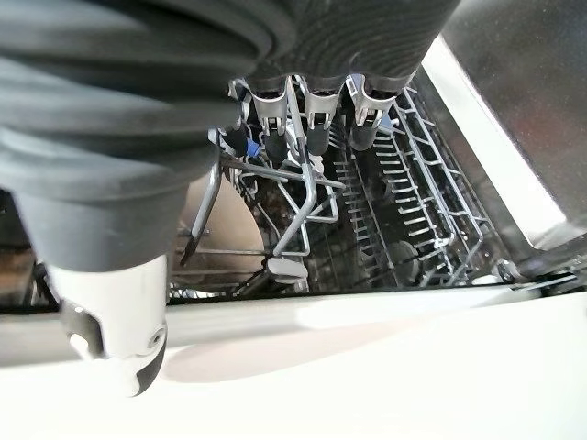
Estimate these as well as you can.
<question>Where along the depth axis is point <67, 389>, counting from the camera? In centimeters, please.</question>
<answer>10.2 cm</answer>
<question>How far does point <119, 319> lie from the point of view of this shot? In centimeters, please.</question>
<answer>7.1 cm</answer>
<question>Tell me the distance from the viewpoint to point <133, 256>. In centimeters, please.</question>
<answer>6.4 cm</answer>
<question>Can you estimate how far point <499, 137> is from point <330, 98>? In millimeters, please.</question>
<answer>332 mm</answer>
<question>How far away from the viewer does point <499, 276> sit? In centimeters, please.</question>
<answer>31.4 cm</answer>
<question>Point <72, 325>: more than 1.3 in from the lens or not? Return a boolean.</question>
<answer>true</answer>
